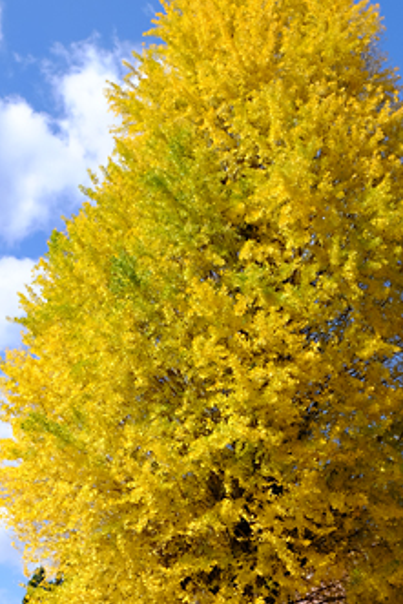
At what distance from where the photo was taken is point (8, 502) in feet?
51.0

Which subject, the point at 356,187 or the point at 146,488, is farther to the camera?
the point at 356,187

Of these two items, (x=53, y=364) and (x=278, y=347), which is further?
(x=53, y=364)

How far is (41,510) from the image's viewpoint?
1445 cm

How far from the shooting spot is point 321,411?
14.2 metres

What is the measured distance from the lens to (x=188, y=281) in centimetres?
1421

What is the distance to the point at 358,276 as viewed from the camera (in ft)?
47.3

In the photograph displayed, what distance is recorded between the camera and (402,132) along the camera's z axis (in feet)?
54.8

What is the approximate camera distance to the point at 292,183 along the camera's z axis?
45.4 ft

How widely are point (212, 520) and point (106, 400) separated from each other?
2.73m

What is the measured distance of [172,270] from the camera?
14362 millimetres

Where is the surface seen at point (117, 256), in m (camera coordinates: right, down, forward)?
(-1.47, -0.79, 15.18)

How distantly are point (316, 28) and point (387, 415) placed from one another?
7166mm

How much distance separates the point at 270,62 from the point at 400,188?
3351 millimetres

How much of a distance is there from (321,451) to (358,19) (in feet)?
29.9

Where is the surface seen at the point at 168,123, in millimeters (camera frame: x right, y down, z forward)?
(-627, -3278, 16444)

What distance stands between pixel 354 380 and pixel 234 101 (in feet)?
18.6

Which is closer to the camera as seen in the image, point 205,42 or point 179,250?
point 179,250

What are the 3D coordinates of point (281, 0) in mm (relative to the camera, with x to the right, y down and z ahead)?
(1527, -5791, 17710)

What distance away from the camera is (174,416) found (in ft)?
45.2

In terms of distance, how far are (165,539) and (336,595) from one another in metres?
3.33
